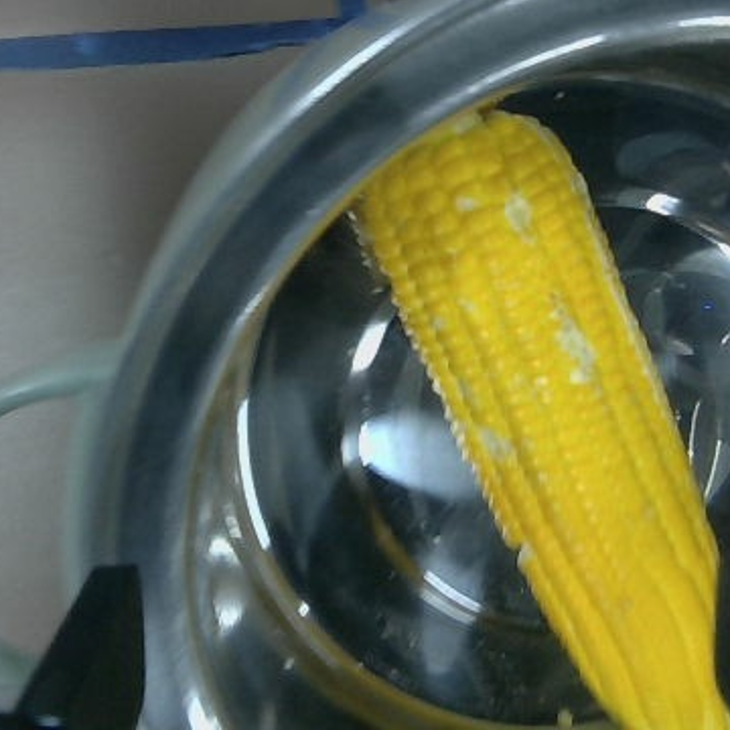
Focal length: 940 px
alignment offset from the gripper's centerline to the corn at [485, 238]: right: 1.9cm, then up: 5.2cm
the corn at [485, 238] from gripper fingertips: 8.7cm
